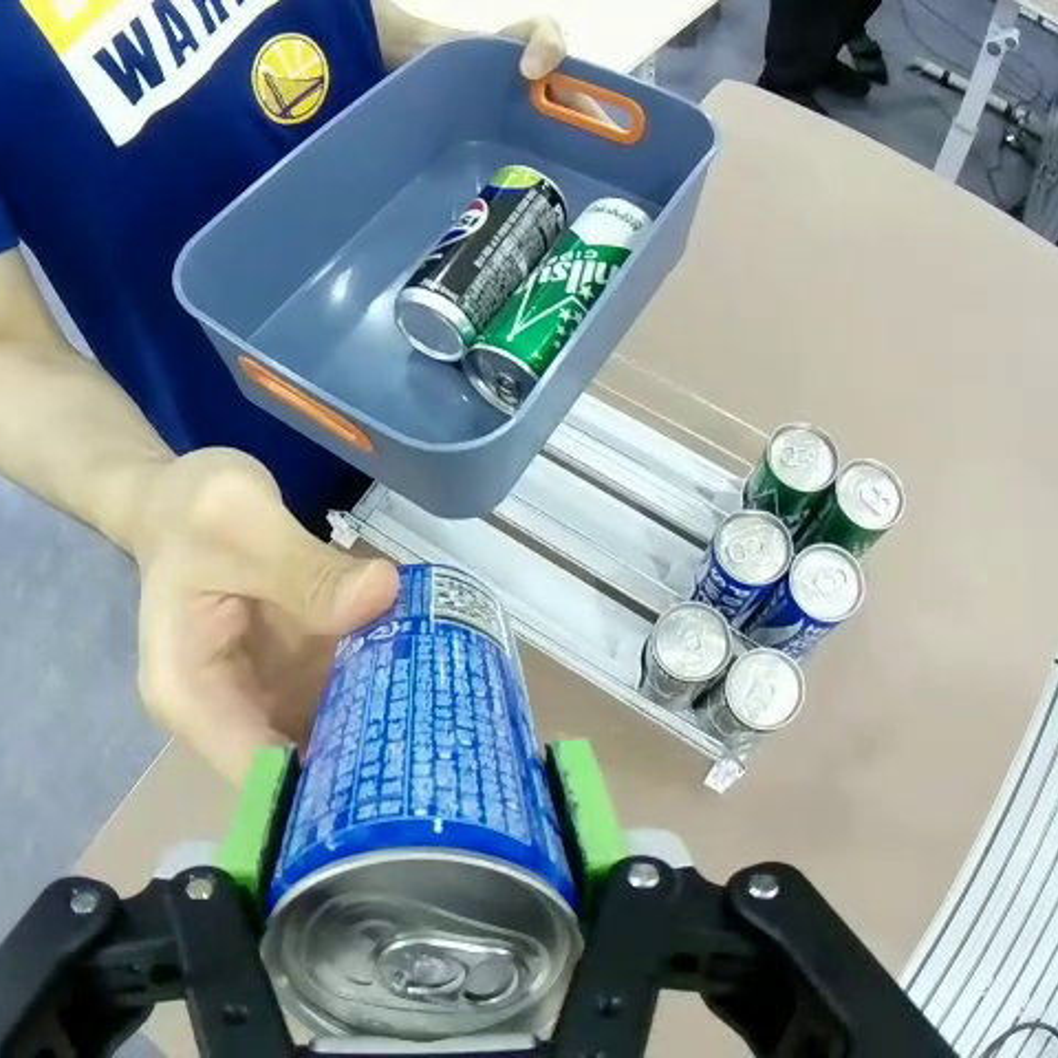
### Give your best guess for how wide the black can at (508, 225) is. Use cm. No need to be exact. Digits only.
5

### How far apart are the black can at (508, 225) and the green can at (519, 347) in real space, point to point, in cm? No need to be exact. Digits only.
8

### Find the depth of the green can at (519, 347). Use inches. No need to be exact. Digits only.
15

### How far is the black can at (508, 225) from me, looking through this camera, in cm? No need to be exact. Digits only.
40

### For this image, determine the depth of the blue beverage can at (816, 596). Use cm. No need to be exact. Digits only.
45

